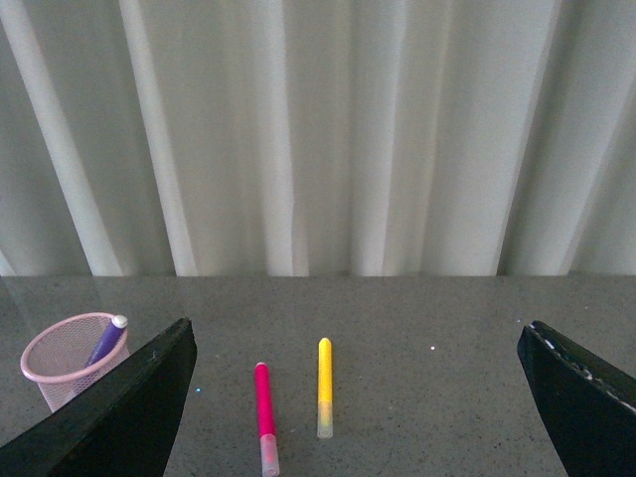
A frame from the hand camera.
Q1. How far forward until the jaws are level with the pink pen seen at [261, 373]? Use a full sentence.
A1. The axial distance from the jaws to the pink pen seen at [261, 373] is 238 mm.

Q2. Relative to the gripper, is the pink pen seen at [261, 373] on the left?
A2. yep

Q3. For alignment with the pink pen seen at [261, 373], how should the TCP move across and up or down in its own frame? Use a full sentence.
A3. To line the gripper up with the pink pen seen at [261, 373] in its own frame, it should move 73 mm left and 282 mm down.

